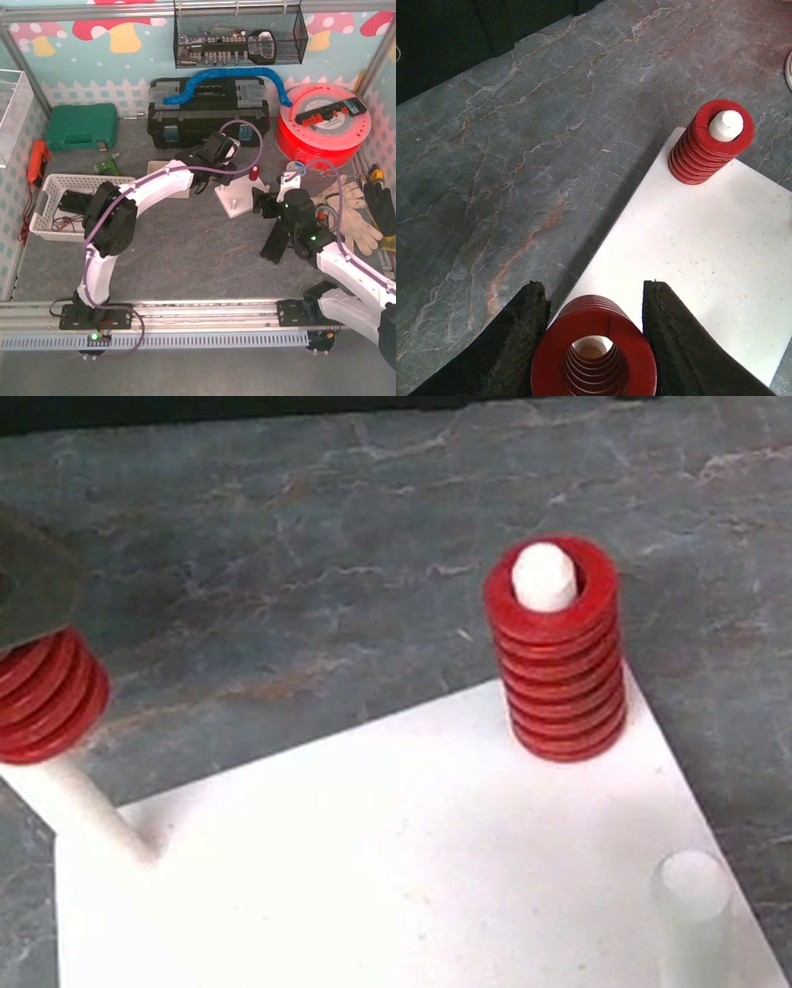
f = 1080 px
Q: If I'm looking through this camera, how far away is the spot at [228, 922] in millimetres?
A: 262 millimeters
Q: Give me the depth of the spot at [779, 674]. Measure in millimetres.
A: 285 millimeters
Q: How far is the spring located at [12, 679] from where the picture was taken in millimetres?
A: 204 millimeters
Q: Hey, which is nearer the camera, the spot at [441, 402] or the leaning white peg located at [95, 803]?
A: The leaning white peg located at [95, 803]
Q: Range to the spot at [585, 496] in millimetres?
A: 339 millimeters
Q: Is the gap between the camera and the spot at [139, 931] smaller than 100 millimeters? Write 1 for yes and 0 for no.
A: 0
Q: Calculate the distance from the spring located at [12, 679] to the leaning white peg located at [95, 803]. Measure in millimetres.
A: 56 millimeters
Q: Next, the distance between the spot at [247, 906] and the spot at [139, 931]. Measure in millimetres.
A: 27 millimeters
